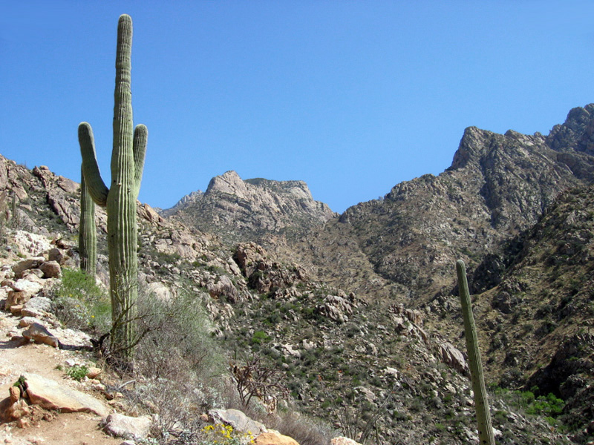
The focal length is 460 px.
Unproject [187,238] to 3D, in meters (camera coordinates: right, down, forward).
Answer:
(-5.78, 0.84, 24.28)

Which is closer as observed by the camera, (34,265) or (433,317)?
(34,265)

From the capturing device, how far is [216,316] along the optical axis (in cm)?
1975

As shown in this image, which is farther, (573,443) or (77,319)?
(573,443)

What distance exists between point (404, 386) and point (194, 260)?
11.4 m

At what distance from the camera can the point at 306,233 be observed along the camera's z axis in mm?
55406

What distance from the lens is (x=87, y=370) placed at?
6445 millimetres

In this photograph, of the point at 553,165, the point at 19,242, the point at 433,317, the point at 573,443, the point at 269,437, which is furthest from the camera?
the point at 553,165

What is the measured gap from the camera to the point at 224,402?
7887 millimetres

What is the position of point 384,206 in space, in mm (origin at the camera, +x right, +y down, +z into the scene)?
(10717, -1961, 56562)

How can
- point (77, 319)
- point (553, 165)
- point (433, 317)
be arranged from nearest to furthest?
point (77, 319) < point (433, 317) < point (553, 165)

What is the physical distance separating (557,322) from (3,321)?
2639cm

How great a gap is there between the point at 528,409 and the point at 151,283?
16.2 metres

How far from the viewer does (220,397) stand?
26.2 ft

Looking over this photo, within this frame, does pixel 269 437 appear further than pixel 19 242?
No

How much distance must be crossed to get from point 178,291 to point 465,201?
1850 inches

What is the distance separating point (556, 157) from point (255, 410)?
66.4 meters

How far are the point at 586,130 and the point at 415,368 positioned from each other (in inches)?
2866

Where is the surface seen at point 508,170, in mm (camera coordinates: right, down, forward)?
(27019, -6577, 58688)

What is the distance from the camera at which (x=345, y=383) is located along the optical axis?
17297mm

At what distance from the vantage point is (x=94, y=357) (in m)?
7.08

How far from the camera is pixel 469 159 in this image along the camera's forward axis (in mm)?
64625

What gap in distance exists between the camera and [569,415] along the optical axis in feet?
62.0
